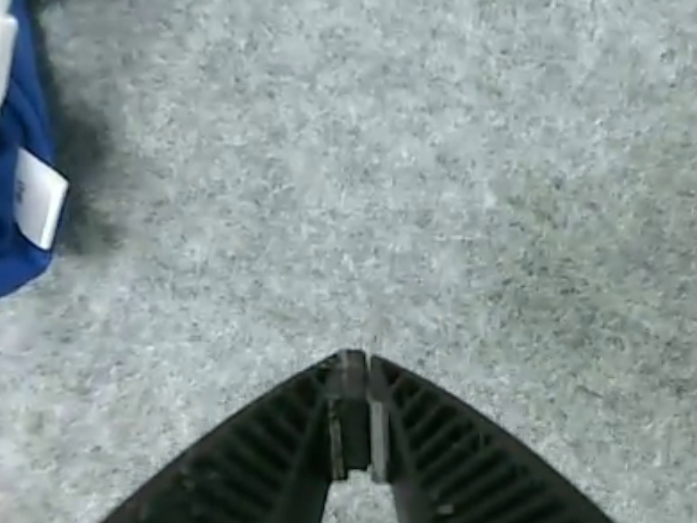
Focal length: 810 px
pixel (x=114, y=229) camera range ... 17.3 cm.
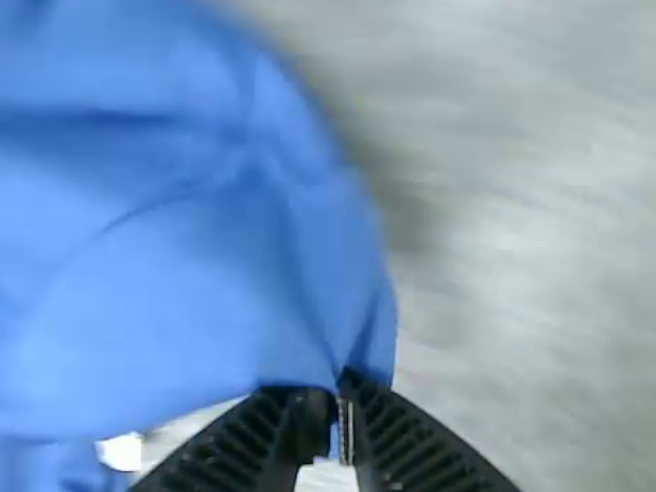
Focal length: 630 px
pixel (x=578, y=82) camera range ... 18.3 cm.
